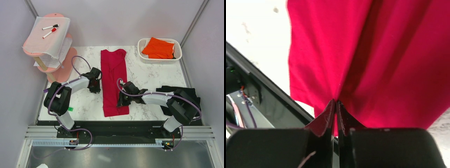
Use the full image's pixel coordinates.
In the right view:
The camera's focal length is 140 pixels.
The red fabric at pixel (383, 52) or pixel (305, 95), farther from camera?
Pixel (305, 95).
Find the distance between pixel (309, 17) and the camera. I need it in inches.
About 5.3 in.
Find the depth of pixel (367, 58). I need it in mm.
Close to 124 mm.
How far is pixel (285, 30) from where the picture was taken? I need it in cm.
It's about 18.9 cm away.
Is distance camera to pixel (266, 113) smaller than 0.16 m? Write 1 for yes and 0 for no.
0
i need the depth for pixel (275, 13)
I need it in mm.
187 mm.
